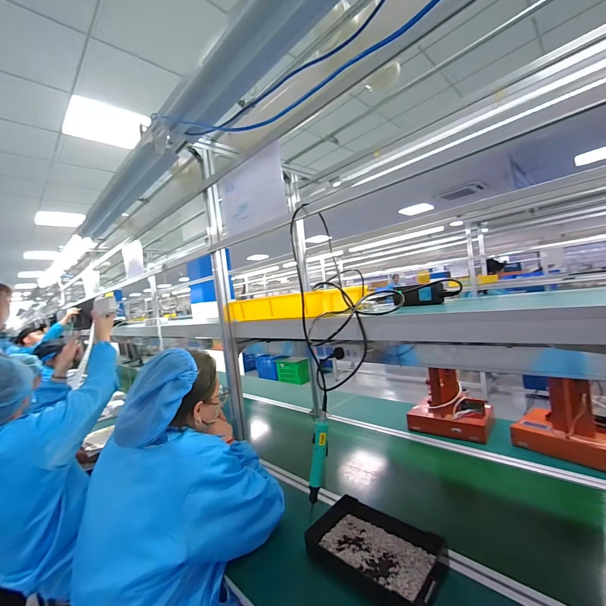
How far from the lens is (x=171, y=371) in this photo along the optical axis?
2.225 feet

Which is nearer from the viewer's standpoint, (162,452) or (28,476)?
(162,452)

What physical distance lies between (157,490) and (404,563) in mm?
527

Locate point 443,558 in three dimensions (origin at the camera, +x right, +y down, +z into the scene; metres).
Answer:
(0.285, 0.516, 0.615)

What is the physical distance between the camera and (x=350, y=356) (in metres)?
0.949

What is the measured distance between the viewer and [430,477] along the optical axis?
118.5cm

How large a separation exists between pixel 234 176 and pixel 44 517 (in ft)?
3.720

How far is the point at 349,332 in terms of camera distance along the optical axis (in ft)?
2.540

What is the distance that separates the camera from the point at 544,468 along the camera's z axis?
905 mm

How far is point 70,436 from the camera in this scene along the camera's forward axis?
3.070 feet

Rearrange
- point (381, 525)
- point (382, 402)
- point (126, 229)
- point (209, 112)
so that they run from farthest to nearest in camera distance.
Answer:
point (126, 229) > point (382, 402) > point (209, 112) > point (381, 525)

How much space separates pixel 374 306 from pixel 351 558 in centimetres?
61.2

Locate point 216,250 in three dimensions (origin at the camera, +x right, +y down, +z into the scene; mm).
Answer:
(-320, -194, 1119)

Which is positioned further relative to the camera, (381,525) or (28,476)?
(28,476)

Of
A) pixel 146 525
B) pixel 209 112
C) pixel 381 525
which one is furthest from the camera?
pixel 209 112

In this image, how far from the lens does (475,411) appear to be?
109.4 cm

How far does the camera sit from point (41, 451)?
0.855m

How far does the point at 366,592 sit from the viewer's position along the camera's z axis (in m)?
0.566

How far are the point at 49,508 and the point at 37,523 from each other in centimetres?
4.4

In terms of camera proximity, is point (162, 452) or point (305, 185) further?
point (305, 185)

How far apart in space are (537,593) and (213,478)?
0.632m

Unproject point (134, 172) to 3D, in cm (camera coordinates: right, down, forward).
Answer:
(-59.4, -46.0, 107.3)

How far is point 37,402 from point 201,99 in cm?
124.9
